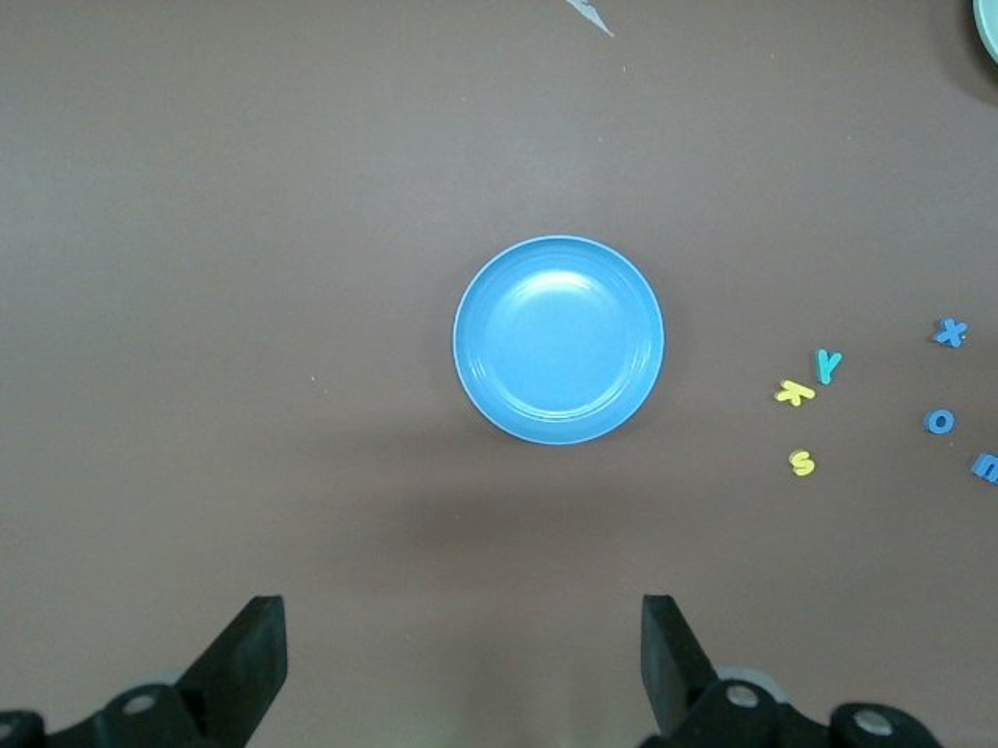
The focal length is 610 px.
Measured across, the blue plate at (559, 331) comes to 19.6 cm.
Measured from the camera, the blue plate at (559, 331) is 58.4 cm away.
